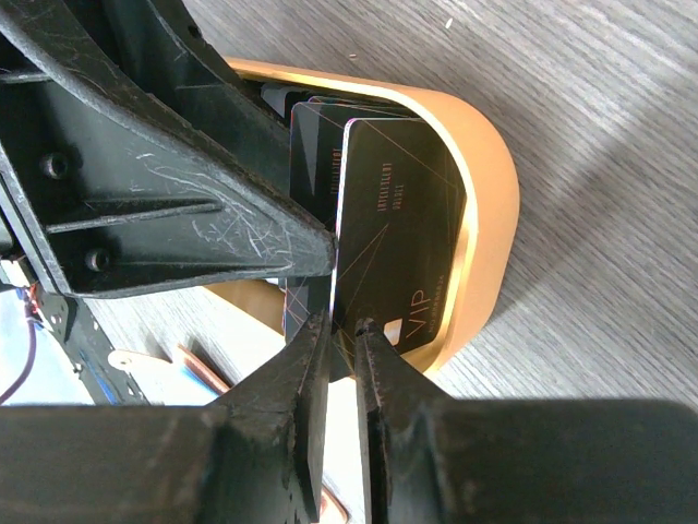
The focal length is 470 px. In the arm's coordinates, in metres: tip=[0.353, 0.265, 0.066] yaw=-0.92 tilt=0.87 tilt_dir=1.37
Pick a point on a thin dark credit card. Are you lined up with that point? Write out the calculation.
Thin dark credit card: pixel (402, 195)
Going straight down, the gripper lands at: (341, 324)
Gap right in the image ~ 0.016 m
Gap up in the image ~ 0.041 m
Image right, in the arm's axes = (cos(yaw), sin(yaw)) = (cos(-0.92), sin(-0.92)) = (0.606, -0.796)
Image up, in the arm's axes = (-sin(yaw), cos(yaw)) = (0.796, 0.606)
Move = gap right * image right + gap up * image up = 0.016 * (0.606, -0.796) + 0.041 * (0.796, 0.606) = (0.042, 0.012) m
New position = tip + move = (0.353, 0.265) + (0.042, 0.012) = (0.395, 0.277) m
Distance to move = sqrt(0.042**2 + 0.012**2) = 0.044 m
Lined up (within 0.02 m)? 0.044 >= 0.02, so no
